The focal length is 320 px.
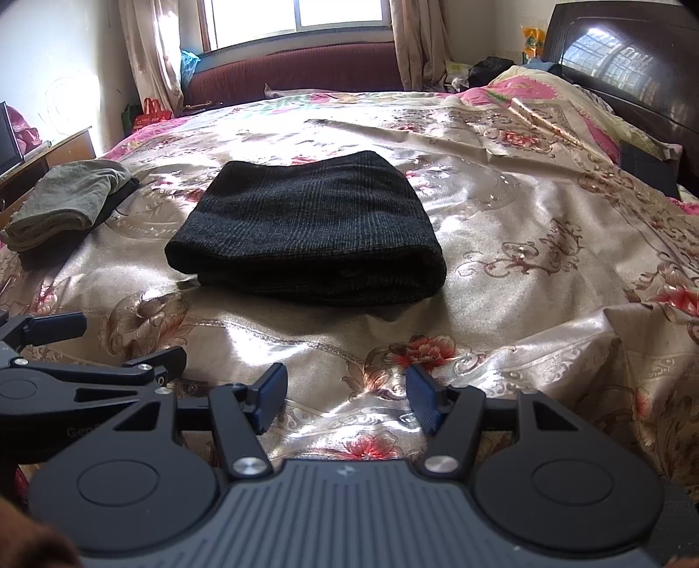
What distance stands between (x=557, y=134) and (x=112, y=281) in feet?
2.993

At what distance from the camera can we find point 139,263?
0.323 m

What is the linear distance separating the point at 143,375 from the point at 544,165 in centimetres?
61.0

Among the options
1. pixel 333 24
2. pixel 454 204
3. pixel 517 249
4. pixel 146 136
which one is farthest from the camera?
pixel 333 24

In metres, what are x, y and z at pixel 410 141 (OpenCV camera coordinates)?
(0.128, -0.299, 0.585)

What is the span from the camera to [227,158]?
1.915ft

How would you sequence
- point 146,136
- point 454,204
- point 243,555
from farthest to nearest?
point 146,136 > point 454,204 > point 243,555

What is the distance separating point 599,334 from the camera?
13.3 centimetres

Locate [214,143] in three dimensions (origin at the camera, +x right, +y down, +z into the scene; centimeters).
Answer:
(-31.7, -36.7, 69.5)

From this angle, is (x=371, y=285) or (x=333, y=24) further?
(x=333, y=24)

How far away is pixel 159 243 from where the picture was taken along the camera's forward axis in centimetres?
34.3

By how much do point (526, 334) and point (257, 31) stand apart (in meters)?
2.726

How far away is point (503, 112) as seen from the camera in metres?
0.745

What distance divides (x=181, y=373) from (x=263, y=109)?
1.149 meters

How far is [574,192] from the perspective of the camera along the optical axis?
15.26 inches

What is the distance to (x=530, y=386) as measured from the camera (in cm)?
13.2

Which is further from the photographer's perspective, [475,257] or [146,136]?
[146,136]

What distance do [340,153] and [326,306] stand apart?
1.269ft

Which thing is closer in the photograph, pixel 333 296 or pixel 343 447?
pixel 343 447

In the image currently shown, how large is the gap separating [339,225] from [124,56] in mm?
2966

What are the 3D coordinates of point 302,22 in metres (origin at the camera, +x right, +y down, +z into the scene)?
(-0.318, -2.031, 1.803)

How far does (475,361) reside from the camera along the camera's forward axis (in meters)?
0.207

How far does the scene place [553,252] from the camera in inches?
11.04
